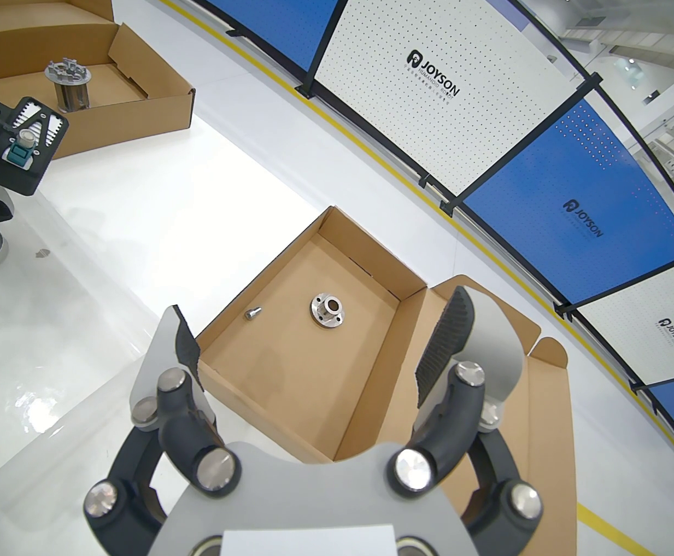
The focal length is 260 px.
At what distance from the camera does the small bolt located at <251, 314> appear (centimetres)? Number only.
32.8
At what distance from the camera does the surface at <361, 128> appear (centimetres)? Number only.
169.1
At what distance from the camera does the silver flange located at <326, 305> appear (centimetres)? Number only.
37.8
